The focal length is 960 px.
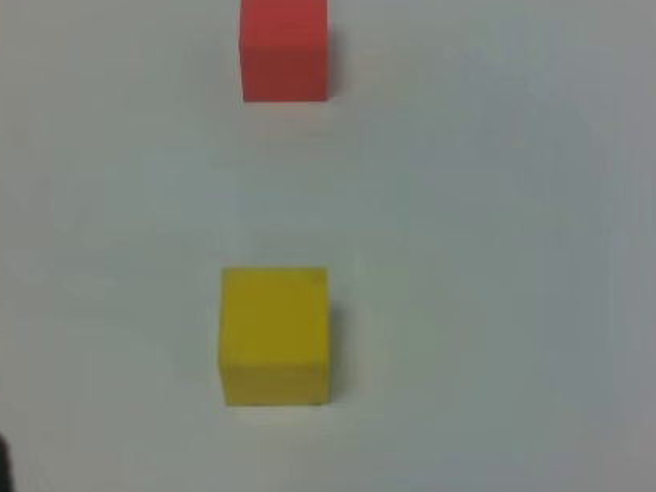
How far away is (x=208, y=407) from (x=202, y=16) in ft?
0.714

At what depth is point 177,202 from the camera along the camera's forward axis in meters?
0.428

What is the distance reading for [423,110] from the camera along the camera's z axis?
46.3cm

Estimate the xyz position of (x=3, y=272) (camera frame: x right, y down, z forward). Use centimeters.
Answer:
(-13.6, 1.1, 40.6)

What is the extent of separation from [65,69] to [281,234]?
0.145m

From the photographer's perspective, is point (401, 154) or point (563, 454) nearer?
point (563, 454)

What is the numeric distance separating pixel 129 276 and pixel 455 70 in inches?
7.53

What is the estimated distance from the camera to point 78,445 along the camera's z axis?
364 millimetres

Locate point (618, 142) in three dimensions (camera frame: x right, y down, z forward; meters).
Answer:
(0.136, -0.049, 0.455)

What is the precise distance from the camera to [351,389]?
38.0 centimetres

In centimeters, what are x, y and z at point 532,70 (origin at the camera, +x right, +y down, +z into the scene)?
(10.1, -8.7, 48.0)

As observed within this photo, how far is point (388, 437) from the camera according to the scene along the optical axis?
37.0 centimetres

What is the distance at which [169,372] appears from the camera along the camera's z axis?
38.2 centimetres

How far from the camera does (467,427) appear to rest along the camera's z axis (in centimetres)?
37.3

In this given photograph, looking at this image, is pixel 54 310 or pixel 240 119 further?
pixel 240 119

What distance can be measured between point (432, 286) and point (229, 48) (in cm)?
16.7

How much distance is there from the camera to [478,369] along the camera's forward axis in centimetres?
38.7

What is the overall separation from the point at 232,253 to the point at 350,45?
0.450 ft

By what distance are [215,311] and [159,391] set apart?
0.133 feet

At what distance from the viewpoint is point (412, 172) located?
0.442m

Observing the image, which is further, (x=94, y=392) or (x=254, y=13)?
(x=254, y=13)
